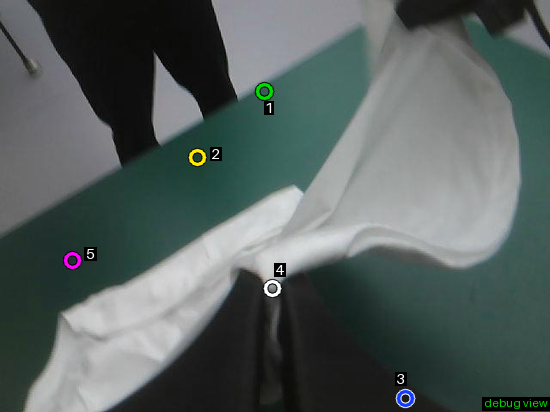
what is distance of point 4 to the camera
0.110 m.
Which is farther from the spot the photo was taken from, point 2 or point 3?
Point 2 is deeper.
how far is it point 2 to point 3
My estimate is 0.672 m.
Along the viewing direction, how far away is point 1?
0.779 m from the camera.
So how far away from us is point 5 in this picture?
0.631 m or so.
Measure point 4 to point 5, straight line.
Roughly 0.603 m in a straight line.
